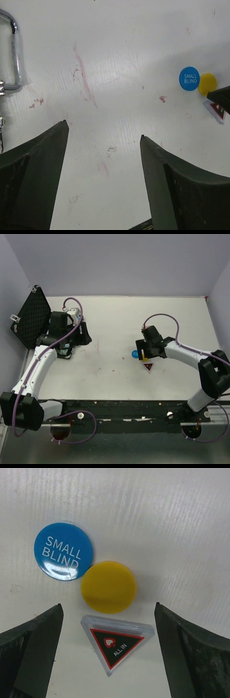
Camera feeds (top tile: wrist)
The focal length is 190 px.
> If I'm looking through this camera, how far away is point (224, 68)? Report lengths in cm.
43.1 cm, roughly.
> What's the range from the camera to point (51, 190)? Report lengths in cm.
11.2 cm from the camera.
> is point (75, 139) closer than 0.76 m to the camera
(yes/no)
yes
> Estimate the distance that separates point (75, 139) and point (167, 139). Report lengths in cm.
I'd say 18.7 cm.
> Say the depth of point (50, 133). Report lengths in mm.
116 mm from the camera.
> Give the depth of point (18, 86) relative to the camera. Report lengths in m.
The camera is 0.272 m from point (18, 86).
